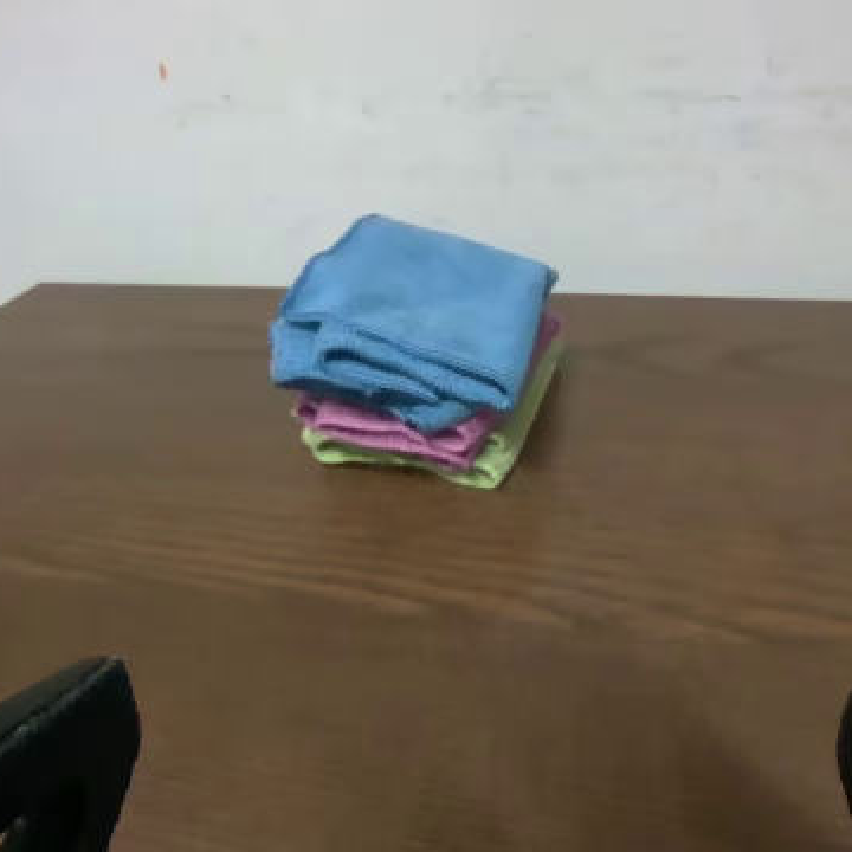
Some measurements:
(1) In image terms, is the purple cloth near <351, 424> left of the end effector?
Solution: yes
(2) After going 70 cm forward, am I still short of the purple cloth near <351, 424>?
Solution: no
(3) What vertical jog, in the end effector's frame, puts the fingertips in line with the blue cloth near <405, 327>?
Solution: down 5.0 cm
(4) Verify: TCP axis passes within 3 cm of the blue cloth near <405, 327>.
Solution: no
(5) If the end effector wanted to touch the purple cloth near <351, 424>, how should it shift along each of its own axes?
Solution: left 6.6 cm / down 10.0 cm / forward 28.3 cm
